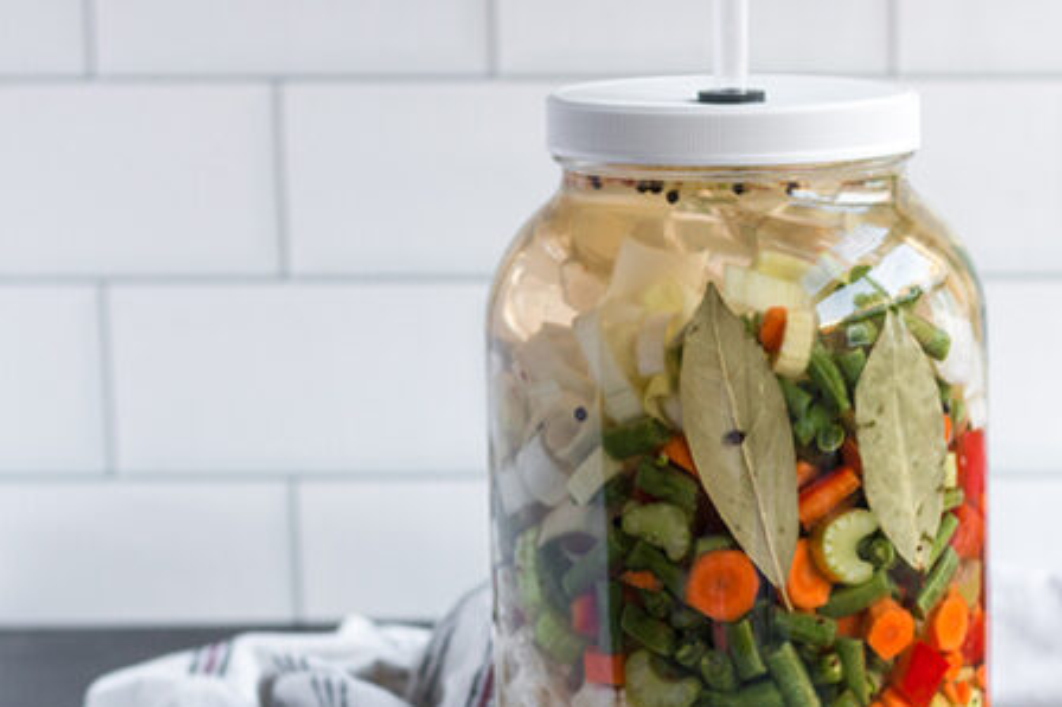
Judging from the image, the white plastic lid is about 11.0 centimetres long.
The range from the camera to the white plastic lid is 102.9 centimetres.
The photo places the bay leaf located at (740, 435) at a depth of 104.2 centimetres.
